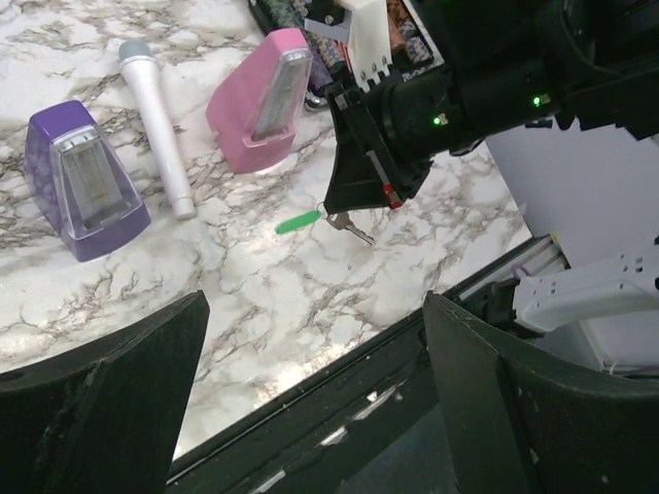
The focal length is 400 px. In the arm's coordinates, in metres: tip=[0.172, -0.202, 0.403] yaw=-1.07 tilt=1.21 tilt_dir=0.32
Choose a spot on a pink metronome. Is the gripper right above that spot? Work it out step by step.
Pink metronome: pixel (263, 103)
Where the gripper would land: (188, 351)
Gap right in the image ~ 0.039 m
Gap up in the image ~ 0.273 m
Image right, in the arm's axes = (cos(yaw), sin(yaw)) = (cos(-1.07), sin(-1.07)) = (0.480, -0.877)
Image up, in the arm's axes = (-sin(yaw), cos(yaw)) = (0.877, 0.480)
Move = gap right * image right + gap up * image up = 0.039 * (0.480, -0.877) + 0.273 * (0.877, 0.480) = (0.258, 0.097) m
Goal = tip + move = (0.172, -0.202) + (0.258, 0.097) = (0.430, -0.105) m
Length of the move = sqrt(0.258**2 + 0.097**2) = 0.276 m
Lined up (within 0.02 m)? 0.276 >= 0.02, so no
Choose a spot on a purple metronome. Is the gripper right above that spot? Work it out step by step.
Purple metronome: pixel (89, 179)
Where the gripper would land: (188, 351)
Gap right in the image ~ -0.115 m
Gap up in the image ~ 0.138 m
Image right, in the arm's axes = (cos(yaw), sin(yaw)) = (cos(-1.07), sin(-1.07)) = (0.480, -0.877)
Image up, in the arm's axes = (-sin(yaw), cos(yaw)) = (0.877, 0.480)
Move = gap right * image right + gap up * image up = -0.115 * (0.480, -0.877) + 0.138 * (0.877, 0.480) = (0.066, 0.167) m
Goal = tip + move = (0.172, -0.202) + (0.066, 0.167) = (0.238, -0.035) m
Length of the move = sqrt(0.066**2 + 0.167**2) = 0.180 m
Lined up (within 0.02 m)? 0.180 >= 0.02, so no
